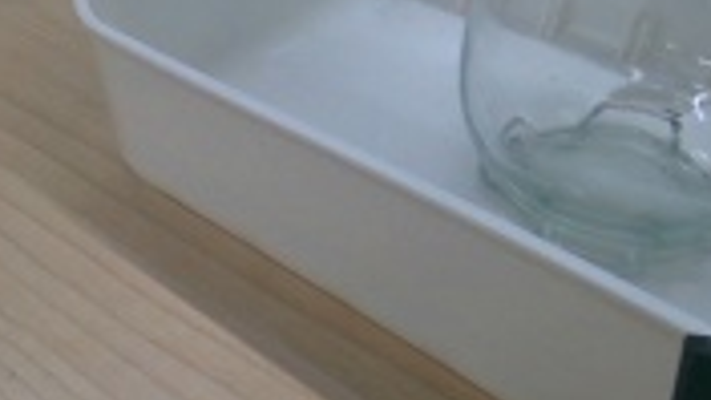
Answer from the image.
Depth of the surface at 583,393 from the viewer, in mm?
157 millimetres.
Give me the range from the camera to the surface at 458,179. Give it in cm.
23.4 centimetres.
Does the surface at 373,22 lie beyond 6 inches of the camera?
Yes.
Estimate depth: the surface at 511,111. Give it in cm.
21.5 centimetres.
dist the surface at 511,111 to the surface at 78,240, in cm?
10.7 centimetres.
